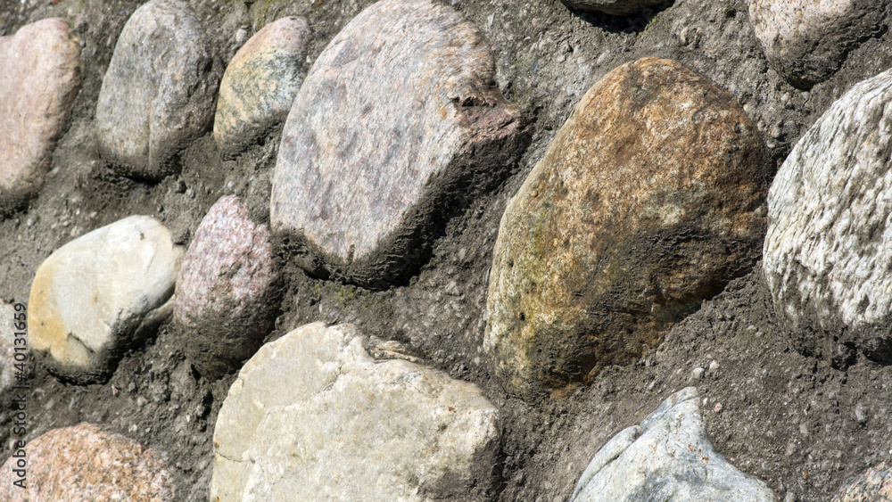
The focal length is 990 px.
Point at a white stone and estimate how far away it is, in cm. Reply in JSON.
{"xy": [100, 294], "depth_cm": 78.8}
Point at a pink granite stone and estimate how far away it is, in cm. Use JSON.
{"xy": [226, 286], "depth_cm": 71.3}
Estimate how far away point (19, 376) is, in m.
0.855
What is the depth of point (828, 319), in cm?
46.6
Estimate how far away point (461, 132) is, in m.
0.598
